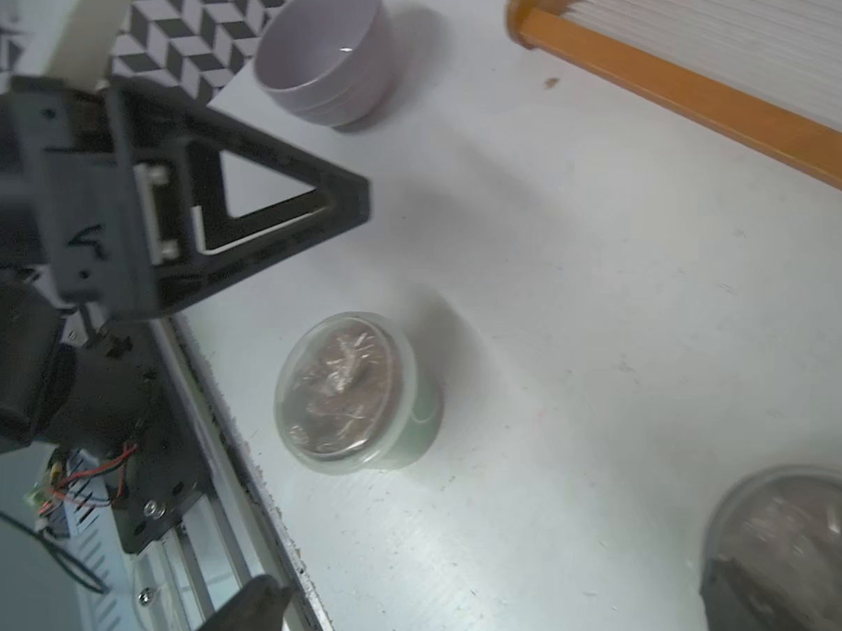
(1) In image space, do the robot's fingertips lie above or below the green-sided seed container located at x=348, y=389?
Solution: below
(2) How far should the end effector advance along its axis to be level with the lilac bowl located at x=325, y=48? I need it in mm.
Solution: about 407 millimetres
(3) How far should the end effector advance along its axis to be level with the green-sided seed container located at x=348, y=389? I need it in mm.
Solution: about 136 millimetres
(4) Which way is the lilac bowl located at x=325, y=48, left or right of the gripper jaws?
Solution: left
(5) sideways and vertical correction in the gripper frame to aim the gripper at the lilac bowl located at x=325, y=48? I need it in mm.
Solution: 127 millimetres to the left / 101 millimetres up
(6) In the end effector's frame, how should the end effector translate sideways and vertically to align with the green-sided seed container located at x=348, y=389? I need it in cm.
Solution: 6.3 centimetres to the left / 5.0 centimetres down
